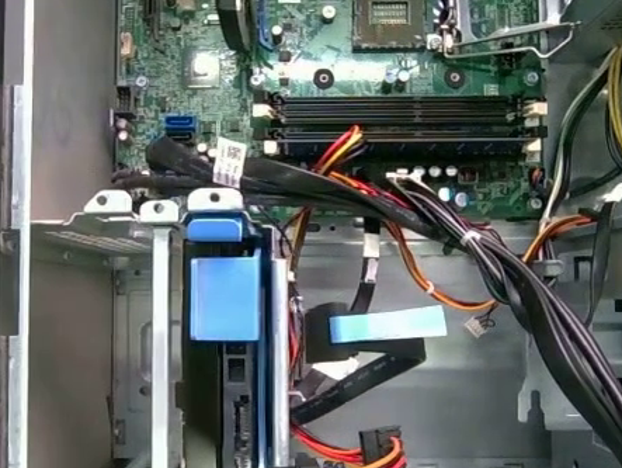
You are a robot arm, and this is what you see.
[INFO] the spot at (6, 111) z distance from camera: 6.5 inches
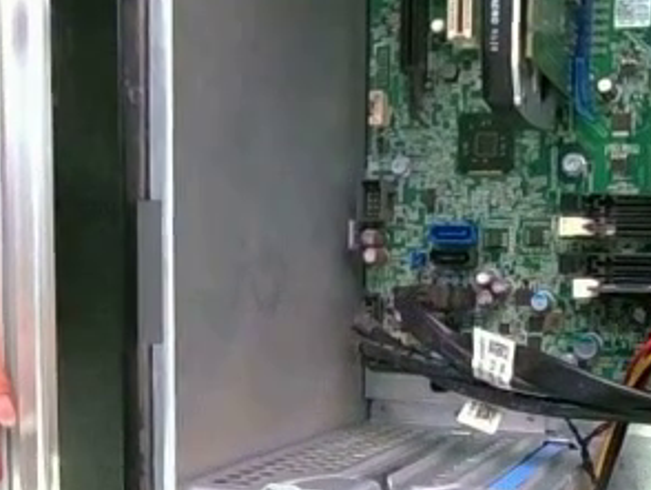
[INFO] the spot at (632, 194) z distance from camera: 11.8 inches
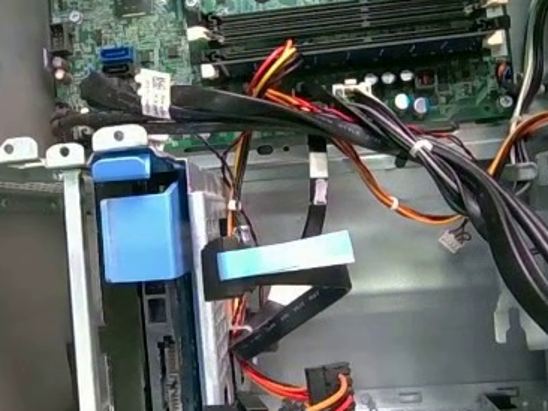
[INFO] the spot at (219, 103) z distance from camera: 9.7 inches
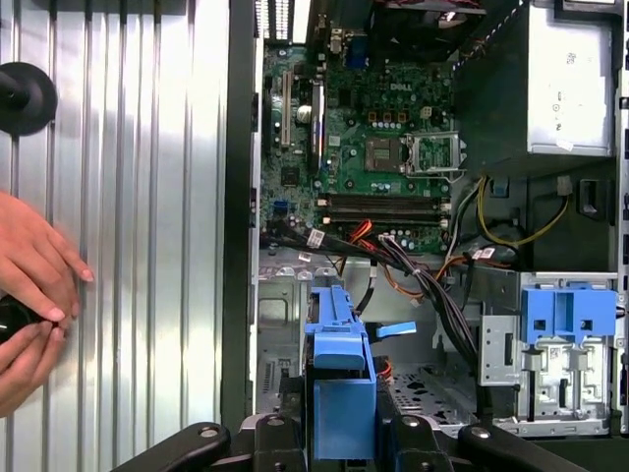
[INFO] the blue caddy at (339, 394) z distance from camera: 5.1 inches
